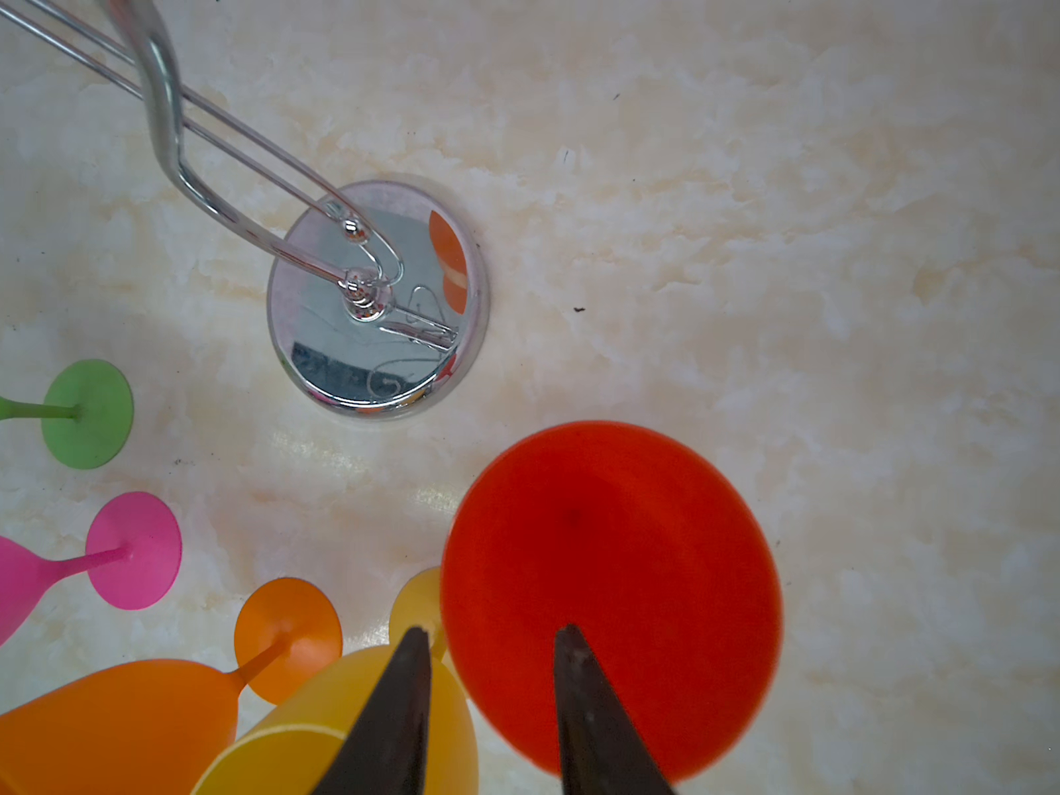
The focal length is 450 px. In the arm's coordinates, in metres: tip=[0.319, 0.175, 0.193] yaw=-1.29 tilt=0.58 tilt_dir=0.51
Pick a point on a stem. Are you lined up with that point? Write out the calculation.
Stem: at (21, 409)
Where the gripper would land: (526, 518)
Gap right in the image ≈ -0.314 m
Gap up in the image ≈ 0.063 m
Image right, in the arm's axes = (cos(yaw), sin(yaw)) = (cos(-1.29), sin(-1.29)) = (0.277, -0.961)
Image up, in the arm's axes = (-sin(yaw), cos(yaw)) = (0.961, 0.277)
Move = gap right × image right + gap up × image up = -0.314 × (0.277, -0.961) + 0.063 × (0.961, 0.277) = (-0.026, 0.319) m
New position = tip + move = (0.319, 0.175) + (-0.026, 0.319) = (0.293, 0.494) m
Length of the move = √((-0.026)² + 0.319²) = 0.320 m
Lined up (within 0.02 m)? 0.320 ≥ 0.02, so no
